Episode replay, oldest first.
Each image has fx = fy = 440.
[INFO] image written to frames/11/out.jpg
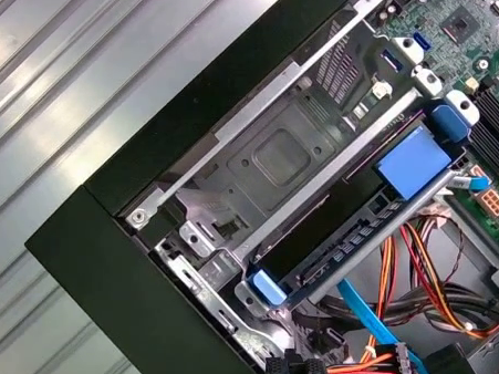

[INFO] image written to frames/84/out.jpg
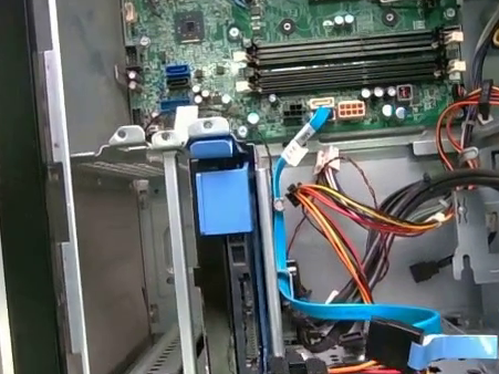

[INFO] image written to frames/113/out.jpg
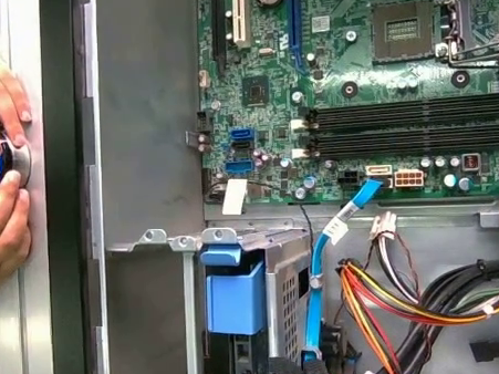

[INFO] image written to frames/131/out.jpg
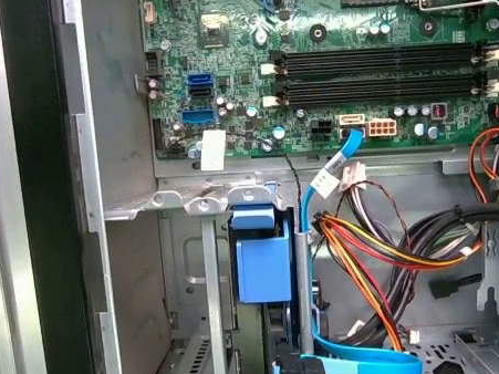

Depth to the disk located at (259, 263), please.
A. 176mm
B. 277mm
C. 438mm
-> A
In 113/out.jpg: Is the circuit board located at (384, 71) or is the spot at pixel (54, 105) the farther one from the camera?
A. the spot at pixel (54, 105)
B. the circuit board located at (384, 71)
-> B
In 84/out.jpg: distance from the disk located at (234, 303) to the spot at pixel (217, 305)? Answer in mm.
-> 7mm
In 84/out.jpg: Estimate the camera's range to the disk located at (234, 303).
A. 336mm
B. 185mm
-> B
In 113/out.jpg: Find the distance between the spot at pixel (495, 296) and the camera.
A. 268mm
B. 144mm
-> A
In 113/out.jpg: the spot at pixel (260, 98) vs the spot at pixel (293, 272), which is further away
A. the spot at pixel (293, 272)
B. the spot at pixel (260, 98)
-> B
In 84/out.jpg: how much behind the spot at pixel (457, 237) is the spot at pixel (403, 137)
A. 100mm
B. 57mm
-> B
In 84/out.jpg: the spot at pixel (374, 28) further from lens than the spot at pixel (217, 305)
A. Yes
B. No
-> A
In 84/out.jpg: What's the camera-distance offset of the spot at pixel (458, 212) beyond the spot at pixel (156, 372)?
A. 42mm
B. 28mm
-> A
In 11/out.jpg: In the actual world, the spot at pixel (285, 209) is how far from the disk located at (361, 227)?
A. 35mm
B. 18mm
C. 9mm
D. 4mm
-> A
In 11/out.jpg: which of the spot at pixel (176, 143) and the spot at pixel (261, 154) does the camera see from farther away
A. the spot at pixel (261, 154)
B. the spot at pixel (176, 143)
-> A
